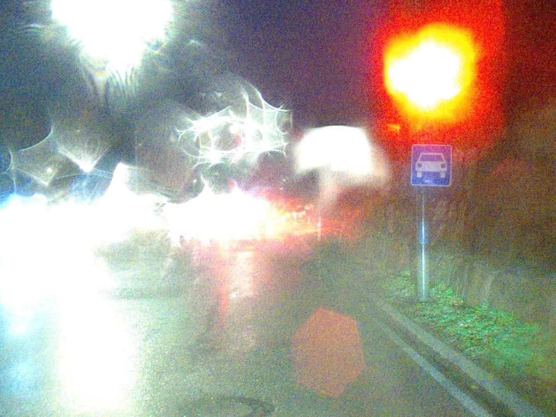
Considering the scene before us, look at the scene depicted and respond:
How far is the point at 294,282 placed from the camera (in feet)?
48.5

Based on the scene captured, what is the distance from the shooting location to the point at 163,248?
26.3 metres

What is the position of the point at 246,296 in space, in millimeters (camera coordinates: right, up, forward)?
(-549, -1454, 11846)

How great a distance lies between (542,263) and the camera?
7.48 meters

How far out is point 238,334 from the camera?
336 inches

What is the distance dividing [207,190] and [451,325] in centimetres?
6346

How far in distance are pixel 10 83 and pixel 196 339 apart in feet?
45.5

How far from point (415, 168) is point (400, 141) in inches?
17.9

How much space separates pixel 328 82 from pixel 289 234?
47.2 meters

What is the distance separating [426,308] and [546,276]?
2.72 meters

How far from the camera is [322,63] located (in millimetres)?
24971

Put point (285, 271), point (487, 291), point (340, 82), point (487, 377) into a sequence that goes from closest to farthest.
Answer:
point (487, 377), point (487, 291), point (285, 271), point (340, 82)

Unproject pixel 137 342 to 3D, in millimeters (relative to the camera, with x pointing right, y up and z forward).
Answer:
(-1607, -1462, 7844)

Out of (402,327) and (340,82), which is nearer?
(402,327)

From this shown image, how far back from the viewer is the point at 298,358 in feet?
24.6

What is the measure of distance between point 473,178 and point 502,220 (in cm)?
124

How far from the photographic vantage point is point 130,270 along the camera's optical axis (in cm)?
1661

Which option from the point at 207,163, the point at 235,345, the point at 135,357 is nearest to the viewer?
the point at 135,357

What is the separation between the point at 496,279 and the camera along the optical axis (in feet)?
32.6

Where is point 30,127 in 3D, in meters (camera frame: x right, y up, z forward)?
(-7.10, 2.22, 19.72)

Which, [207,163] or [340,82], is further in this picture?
[207,163]

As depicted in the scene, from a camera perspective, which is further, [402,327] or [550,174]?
[402,327]

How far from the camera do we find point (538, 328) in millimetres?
7325
